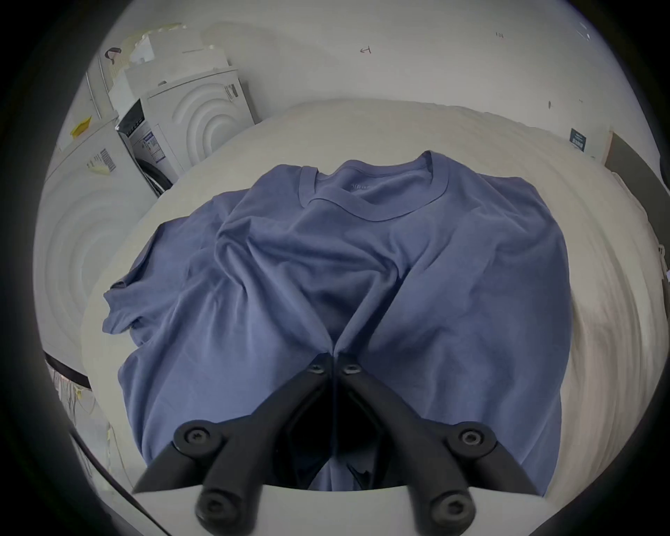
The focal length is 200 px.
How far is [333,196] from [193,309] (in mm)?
161

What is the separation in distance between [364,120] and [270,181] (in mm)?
327

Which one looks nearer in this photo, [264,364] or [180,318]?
[264,364]

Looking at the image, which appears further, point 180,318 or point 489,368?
point 180,318

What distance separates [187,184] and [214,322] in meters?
0.40

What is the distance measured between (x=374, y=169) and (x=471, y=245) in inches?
5.15

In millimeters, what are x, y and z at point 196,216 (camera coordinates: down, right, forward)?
(-72, -191, 222)

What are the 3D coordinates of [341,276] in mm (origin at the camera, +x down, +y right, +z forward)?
(6, 4, 141)

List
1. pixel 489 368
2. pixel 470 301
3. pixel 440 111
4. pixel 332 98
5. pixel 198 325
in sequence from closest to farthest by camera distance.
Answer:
pixel 489 368
pixel 470 301
pixel 198 325
pixel 440 111
pixel 332 98

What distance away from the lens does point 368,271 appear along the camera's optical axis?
140mm

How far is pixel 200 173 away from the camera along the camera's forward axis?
36.5 centimetres

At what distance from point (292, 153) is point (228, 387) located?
341mm

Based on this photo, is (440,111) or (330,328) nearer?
(330,328)

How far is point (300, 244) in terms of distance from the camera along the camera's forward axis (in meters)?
0.15

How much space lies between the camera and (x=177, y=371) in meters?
0.11

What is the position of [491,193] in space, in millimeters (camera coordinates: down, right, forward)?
(-82, 169, 162)

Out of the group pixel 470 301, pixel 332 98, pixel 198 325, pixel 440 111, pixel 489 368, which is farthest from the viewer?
pixel 332 98

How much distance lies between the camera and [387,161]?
0.23m

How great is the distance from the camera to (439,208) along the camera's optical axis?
0.16 m

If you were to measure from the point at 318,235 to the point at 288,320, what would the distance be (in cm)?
7.1

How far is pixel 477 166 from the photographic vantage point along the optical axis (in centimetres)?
21.1

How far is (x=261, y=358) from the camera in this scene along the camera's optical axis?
0.373 ft

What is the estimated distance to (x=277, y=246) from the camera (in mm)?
159
